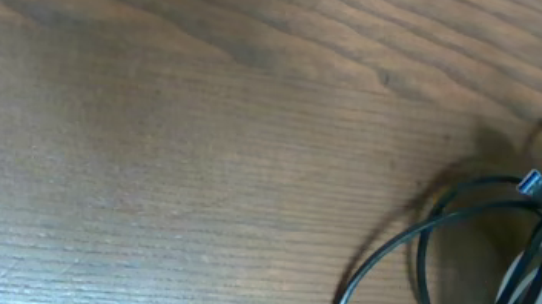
depth at the surface at (x=74, y=172):
21.2 centimeters
the surface at (x=235, y=218) depth from viewpoint:
23.5 centimeters
the surface at (x=74, y=172) ↔ the surface at (x=212, y=241) distance:
6.7 centimeters
deeper object, the surface at (x=114, y=244) vs the surface at (x=409, y=57):
the surface at (x=409, y=57)
the surface at (x=455, y=105) rearward offset from the surface at (x=212, y=241):
4.7 centimeters
the surface at (x=114, y=244) ↔ the surface at (x=409, y=57) distance:
17.6 centimeters
the surface at (x=235, y=218) to the surface at (x=376, y=278) straight line:
8.4 centimeters
camera depth of the surface at (x=376, y=278):
25.9 centimeters
